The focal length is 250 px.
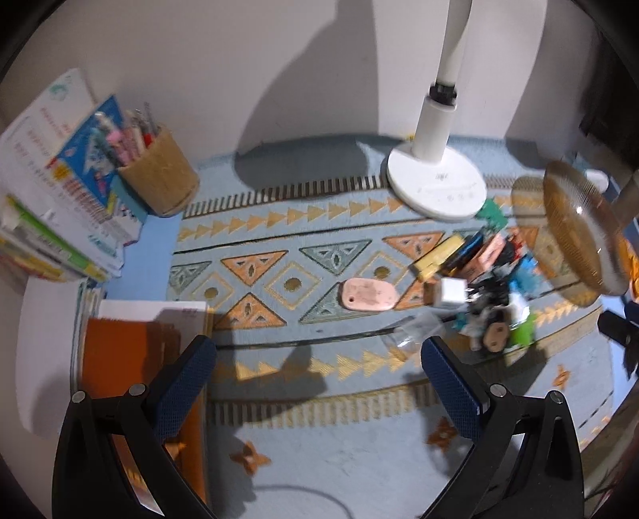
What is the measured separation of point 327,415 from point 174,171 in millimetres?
368

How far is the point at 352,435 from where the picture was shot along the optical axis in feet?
0.644

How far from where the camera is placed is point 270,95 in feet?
0.938

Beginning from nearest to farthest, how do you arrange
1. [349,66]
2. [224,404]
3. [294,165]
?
1. [224,404]
2. [349,66]
3. [294,165]

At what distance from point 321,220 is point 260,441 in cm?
26.7

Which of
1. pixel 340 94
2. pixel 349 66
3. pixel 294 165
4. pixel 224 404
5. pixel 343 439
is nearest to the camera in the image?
pixel 343 439

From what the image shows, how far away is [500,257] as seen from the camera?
24.2 cm

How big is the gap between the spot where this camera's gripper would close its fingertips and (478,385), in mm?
87

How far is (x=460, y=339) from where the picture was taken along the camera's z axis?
0.226 meters

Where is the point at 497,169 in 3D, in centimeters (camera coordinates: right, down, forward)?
(32.9, -17.6, 33.2)

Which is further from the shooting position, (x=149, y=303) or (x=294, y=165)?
(x=294, y=165)

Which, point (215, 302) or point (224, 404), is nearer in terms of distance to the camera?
point (224, 404)

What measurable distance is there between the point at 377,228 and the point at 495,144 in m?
0.343

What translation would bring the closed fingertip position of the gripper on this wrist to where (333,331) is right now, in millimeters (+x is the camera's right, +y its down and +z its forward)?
(18, 33, 115)

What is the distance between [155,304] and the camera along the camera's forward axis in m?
0.255

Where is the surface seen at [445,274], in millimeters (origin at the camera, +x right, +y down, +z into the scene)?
(150, 9, 257)

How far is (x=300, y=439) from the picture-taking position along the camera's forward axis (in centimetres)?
19.8

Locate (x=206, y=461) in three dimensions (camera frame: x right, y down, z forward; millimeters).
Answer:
(-120, 212, 183)

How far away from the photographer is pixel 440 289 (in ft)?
0.761

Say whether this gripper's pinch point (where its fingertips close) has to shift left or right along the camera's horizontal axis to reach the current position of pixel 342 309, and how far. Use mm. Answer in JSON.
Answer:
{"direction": "right", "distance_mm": 27}

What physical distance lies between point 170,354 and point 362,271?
23.2 centimetres

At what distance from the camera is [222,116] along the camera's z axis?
0.305 metres

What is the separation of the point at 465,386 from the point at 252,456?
0.229m

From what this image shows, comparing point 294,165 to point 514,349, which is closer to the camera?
point 514,349

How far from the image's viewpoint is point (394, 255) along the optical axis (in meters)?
0.277

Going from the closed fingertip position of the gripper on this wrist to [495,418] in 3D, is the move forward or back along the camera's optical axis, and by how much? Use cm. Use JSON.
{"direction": "back", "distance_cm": 8.1}

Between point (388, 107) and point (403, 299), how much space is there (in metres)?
0.289
